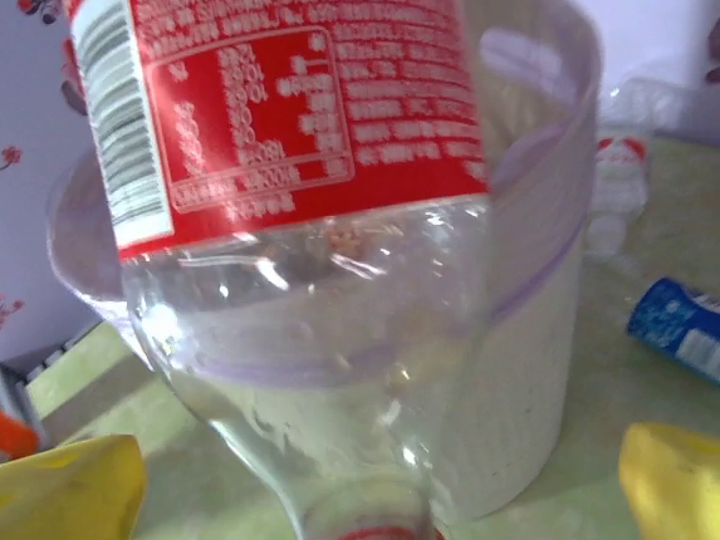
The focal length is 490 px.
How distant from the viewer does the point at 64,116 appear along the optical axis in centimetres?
63.2

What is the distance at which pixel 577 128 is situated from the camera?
0.157m

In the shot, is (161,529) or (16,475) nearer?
(16,475)

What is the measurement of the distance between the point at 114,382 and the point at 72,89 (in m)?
0.375

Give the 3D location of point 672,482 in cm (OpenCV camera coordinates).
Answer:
(5.0, 3.4, 7.7)

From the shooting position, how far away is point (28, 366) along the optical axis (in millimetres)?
715

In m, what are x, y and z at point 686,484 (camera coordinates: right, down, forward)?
(0.050, 0.033, 0.074)

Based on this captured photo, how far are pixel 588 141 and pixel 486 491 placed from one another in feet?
0.816

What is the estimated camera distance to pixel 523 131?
0.289 metres

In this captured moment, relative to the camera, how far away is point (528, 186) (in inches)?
6.04

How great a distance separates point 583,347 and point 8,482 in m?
0.429

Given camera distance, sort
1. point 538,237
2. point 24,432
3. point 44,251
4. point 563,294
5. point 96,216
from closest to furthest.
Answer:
point 538,237
point 563,294
point 96,216
point 24,432
point 44,251

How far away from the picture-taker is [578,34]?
20.4 cm

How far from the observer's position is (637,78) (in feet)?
1.801

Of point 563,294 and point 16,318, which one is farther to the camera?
point 16,318

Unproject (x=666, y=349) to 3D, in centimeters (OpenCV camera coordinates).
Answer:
(23.0, 6.0, 35.9)

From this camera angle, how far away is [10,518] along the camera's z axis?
0.065m

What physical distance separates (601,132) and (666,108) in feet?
0.357

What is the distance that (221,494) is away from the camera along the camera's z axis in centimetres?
44.4

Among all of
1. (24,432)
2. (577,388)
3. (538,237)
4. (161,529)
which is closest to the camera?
(538,237)

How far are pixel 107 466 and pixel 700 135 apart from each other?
65.1cm

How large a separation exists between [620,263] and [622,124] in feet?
0.708

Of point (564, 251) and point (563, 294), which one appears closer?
point (564, 251)
